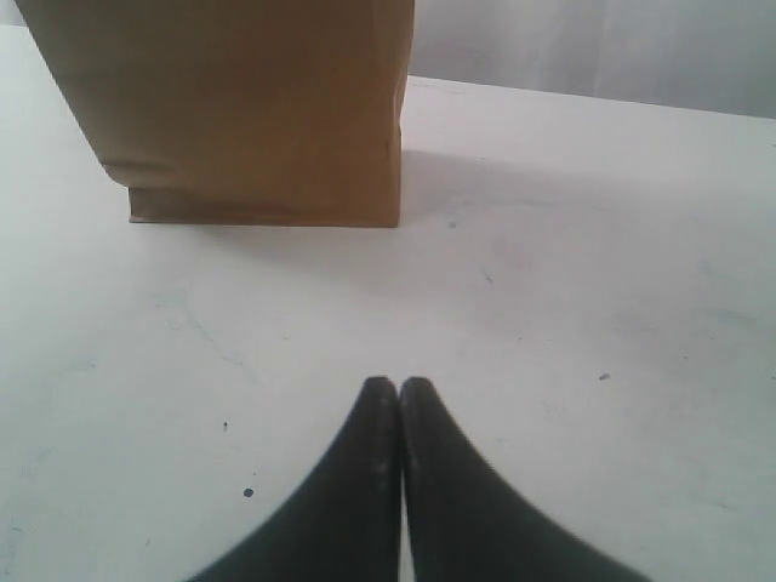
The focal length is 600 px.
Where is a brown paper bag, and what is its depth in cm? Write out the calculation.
Location: (235, 112)
Edge pixels: (74, 113), (399, 113)
Span in the image = 399 − 74 = 325 px
Actual span ≈ 22.4 cm
Distance = focal length × actual span ÷ span in the image = 600 × 22.4 ÷ 325 = 41.4 cm
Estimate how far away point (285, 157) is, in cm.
42.5
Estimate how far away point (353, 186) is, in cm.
44.2
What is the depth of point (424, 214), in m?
0.48
